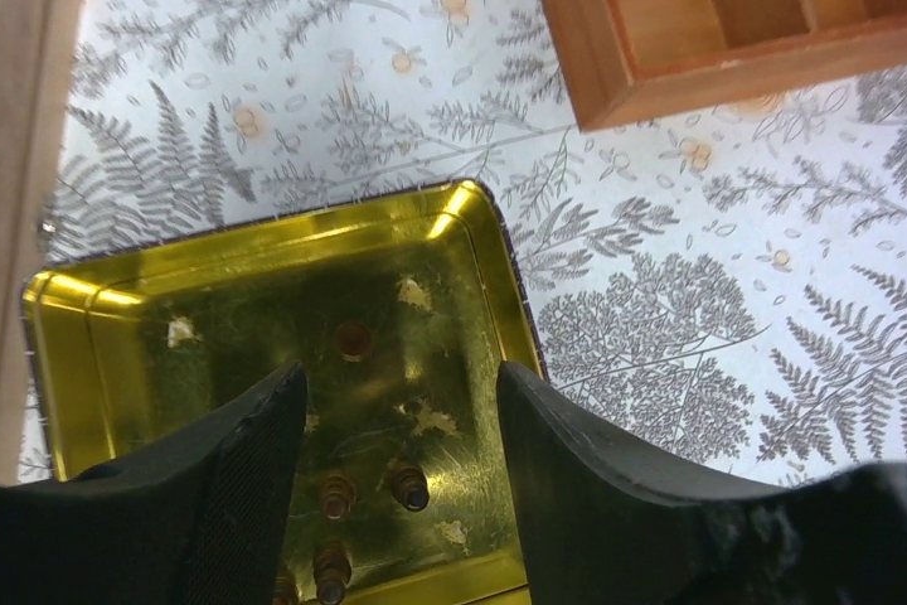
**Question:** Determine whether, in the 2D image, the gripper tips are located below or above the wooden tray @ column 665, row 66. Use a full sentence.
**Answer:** The gripper tips appear below the wooden tray @ column 665, row 66 in the 2D image.

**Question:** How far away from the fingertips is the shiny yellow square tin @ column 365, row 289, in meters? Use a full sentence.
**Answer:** The shiny yellow square tin @ column 365, row 289 is located 0.098 meters from the end effector's fingertips.

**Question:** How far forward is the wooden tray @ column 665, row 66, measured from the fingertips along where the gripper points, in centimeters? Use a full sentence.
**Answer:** In the pointing direction, the distance still to close between the jaws and the wooden tray @ column 665, row 66 is 13.4 centimeters.

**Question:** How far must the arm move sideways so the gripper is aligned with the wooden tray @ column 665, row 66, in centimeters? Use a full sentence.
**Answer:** The left/right gap between the gripper fingers and the wooden tray @ column 665, row 66 measures 10.6 centimeters to the right.

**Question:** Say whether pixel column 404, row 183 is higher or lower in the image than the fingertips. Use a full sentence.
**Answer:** In the image, pixel column 404, row 183 appears higher than the fingertips.

